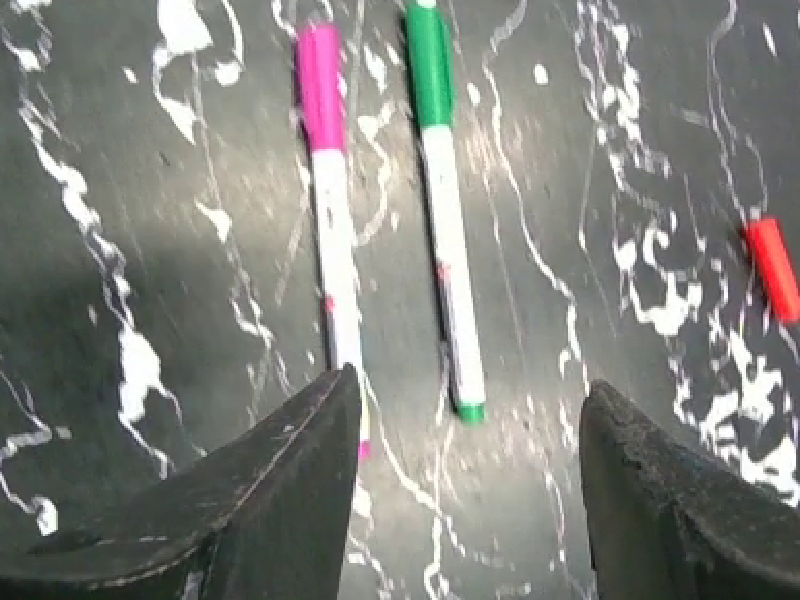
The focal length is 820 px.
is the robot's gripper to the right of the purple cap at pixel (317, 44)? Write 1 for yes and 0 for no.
1
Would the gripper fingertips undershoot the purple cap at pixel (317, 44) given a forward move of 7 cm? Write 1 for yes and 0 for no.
1
